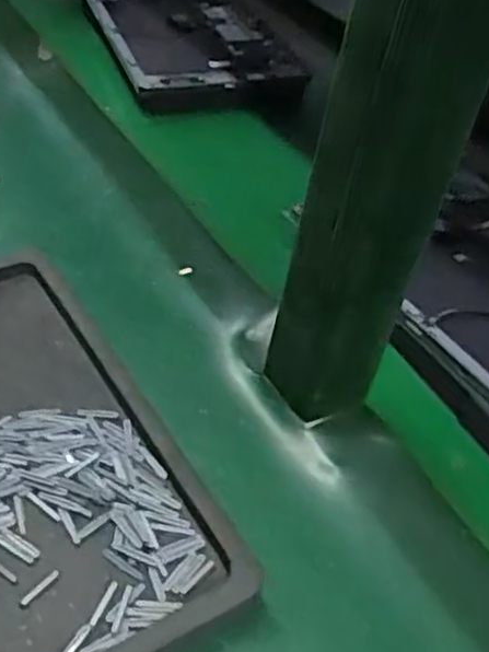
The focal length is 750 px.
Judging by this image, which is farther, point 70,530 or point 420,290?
point 420,290

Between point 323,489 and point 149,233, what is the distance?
0.693ft

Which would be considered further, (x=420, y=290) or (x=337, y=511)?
(x=420, y=290)

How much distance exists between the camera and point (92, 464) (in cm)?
36.2

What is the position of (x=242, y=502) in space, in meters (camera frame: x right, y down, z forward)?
(-0.002, 0.085, 0.377)

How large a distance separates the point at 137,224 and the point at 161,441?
0.609ft

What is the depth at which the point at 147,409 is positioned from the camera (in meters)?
0.388

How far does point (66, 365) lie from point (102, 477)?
7.6cm

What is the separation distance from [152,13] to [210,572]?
597mm

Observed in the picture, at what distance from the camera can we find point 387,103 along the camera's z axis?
0.969ft

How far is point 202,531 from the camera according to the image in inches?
13.72

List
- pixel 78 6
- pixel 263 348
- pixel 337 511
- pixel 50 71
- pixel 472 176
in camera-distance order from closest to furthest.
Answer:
pixel 337 511 → pixel 263 348 → pixel 472 176 → pixel 50 71 → pixel 78 6

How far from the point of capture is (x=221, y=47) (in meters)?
0.715

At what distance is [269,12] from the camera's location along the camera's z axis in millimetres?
802

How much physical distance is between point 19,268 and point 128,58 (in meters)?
0.313

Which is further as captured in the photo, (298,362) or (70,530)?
(298,362)

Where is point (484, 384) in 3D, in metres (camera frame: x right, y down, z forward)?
(0.128, 0.030, 0.429)

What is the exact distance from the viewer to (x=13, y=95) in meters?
0.618

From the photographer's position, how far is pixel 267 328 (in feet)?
1.476

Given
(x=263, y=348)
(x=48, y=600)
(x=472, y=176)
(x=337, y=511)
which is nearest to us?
(x=48, y=600)

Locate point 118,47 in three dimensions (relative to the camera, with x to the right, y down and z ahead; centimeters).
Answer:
(-12.0, -26.7, 69.1)

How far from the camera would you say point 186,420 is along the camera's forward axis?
1.337 feet
